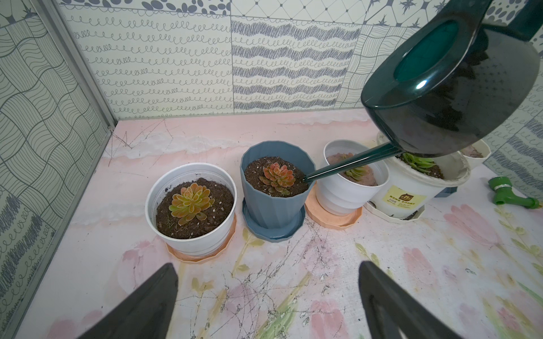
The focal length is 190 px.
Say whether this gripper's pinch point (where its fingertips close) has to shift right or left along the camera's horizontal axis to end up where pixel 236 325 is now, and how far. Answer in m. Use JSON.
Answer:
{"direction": "left", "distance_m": 0.047}

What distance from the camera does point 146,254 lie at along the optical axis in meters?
0.34

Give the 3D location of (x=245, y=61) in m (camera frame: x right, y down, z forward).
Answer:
(-0.069, -0.302, 0.595)

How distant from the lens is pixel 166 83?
22.96 inches

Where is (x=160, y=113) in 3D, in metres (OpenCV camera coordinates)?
(-0.362, -0.163, 0.641)

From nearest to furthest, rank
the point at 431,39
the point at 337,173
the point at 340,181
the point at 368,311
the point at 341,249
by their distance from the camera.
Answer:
the point at 368,311, the point at 431,39, the point at 337,173, the point at 340,181, the point at 341,249

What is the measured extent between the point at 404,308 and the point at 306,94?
72.7 cm

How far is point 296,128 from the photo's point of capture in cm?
64.9

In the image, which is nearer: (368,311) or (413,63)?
(368,311)

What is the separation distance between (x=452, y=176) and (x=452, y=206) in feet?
0.54

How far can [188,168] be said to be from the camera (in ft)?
1.09

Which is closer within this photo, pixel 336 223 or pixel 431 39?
pixel 431 39

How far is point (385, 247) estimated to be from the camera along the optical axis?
0.39 m

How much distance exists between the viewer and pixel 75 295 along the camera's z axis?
11.50 inches

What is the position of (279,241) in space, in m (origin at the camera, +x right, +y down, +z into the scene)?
(0.023, 0.141, 0.374)

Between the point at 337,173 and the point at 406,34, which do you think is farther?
the point at 406,34

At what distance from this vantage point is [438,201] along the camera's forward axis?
1.589 feet

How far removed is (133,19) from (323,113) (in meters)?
0.62

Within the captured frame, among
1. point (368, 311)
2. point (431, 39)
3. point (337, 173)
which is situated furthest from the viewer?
point (337, 173)

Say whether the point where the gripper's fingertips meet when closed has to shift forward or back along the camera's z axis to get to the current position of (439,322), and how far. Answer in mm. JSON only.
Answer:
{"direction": "back", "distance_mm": 35}

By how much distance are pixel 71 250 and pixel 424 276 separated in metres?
0.64

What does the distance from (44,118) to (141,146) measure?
7.02 inches

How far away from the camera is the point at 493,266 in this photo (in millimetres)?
382

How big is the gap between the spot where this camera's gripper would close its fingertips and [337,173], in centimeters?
24.7

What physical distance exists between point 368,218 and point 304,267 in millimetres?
193

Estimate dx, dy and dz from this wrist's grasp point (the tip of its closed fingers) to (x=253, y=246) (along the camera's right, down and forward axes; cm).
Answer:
(-2.8, 9.6, 27.0)

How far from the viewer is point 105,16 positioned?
0.46 meters
